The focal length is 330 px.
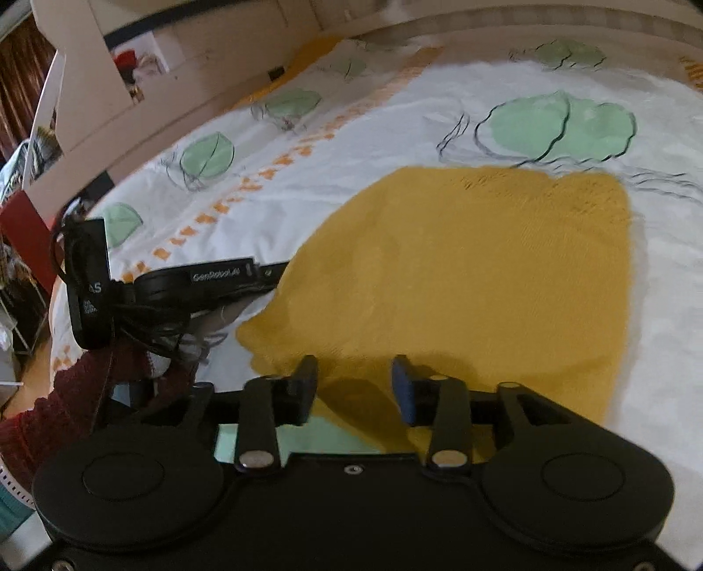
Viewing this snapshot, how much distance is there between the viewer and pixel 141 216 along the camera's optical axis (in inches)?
20.54

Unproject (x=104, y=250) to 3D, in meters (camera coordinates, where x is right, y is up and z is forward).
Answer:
(-0.165, 0.025, 0.169)

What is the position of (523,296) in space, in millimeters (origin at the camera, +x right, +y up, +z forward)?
(91, -5, 161)

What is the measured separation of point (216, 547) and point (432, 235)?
0.664 ft

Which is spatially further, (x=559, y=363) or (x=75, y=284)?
(x=75, y=284)

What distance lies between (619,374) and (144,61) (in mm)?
1249

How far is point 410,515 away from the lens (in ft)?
0.143

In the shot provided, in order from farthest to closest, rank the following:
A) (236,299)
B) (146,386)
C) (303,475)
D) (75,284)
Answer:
(236,299) > (146,386) > (75,284) > (303,475)

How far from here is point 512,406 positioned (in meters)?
0.075

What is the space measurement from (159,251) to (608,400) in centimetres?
54.0

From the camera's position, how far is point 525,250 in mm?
177

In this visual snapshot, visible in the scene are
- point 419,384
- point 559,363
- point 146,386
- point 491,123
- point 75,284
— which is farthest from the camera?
point 491,123

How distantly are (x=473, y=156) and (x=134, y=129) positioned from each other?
0.927 m

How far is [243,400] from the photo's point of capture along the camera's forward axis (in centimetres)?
8.0

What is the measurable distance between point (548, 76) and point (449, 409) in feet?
2.442

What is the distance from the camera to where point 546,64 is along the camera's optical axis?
556mm

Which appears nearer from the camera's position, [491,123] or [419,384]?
[419,384]

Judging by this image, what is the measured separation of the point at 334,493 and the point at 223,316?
0.225m

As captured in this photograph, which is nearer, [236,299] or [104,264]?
[104,264]

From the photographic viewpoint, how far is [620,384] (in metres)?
0.113

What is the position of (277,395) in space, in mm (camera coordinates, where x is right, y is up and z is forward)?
(-23, -32, 91)

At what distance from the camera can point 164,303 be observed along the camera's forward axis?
19.2 centimetres

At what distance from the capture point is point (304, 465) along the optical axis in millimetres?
57
